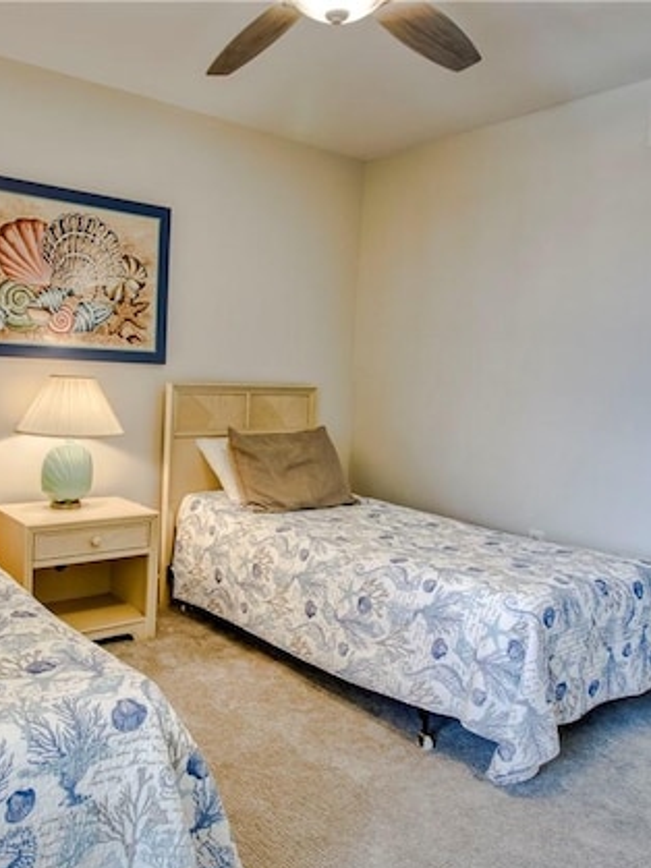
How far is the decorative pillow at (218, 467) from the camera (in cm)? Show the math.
Edges: (215, 437), (232, 501)
Real size ≈ 32.9 cm
Size in the image = √((232 - 215)² + (501 - 437)²) = 66 px
Focal length ≈ 720 px
Depth = focal length · real size / size in the image = 720 · 32.9 / 66 = 358.9 cm
